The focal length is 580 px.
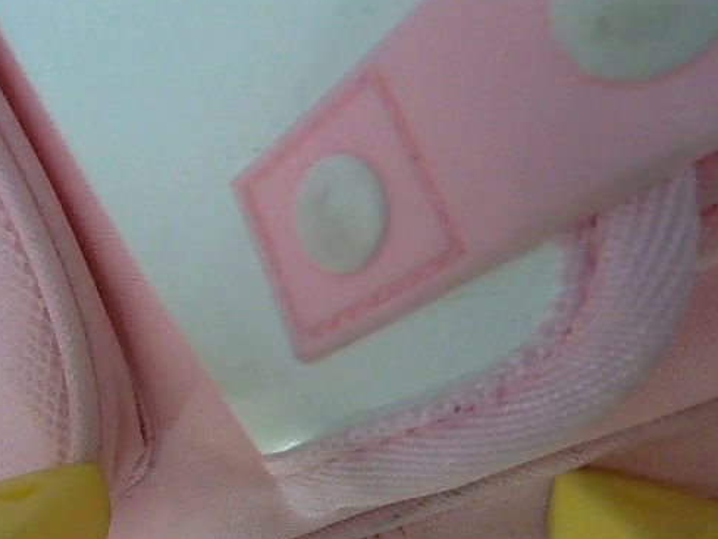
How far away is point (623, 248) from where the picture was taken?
6.5 cm

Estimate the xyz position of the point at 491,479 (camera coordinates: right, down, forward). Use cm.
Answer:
(1.9, 3.1, 8.5)

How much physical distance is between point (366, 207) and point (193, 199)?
0.083 ft

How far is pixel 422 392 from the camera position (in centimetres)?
7.5

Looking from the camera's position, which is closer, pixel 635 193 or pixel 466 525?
pixel 635 193

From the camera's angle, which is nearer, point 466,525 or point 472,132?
point 472,132

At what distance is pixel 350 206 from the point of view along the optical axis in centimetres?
7.2

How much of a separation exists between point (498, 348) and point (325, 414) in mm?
26

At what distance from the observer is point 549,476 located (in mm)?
85

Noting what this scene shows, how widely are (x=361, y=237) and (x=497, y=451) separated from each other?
0.03 m

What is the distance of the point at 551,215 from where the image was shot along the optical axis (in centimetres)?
6.6

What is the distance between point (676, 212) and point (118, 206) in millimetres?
73

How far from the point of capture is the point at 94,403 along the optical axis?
9.1 cm

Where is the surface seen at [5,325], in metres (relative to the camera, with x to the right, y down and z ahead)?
(-0.061, 0.010, 0.094)

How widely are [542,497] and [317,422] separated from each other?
0.04 meters

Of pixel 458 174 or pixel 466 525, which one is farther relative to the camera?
pixel 466 525

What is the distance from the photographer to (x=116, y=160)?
0.08 m

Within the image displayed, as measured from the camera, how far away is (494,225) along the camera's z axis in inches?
2.66

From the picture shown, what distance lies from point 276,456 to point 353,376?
19 mm

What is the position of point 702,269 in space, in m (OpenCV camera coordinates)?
(0.039, 0.000, 0.069)

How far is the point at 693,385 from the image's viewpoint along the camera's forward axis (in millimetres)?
75
